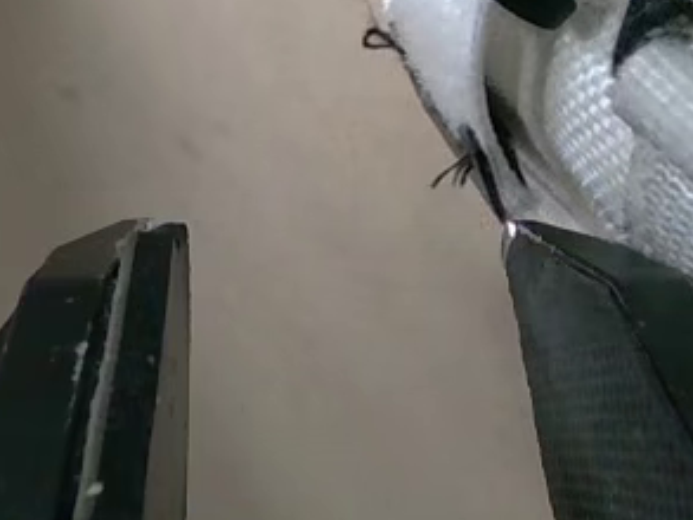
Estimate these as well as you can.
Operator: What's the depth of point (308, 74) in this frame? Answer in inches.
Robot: 6.0 inches
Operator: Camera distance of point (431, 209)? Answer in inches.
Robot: 5.6 inches
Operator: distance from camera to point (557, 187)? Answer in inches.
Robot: 4.0 inches
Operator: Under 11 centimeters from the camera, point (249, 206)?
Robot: Nope
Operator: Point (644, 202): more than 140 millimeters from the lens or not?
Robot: Nope
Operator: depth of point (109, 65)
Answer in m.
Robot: 0.162 meters
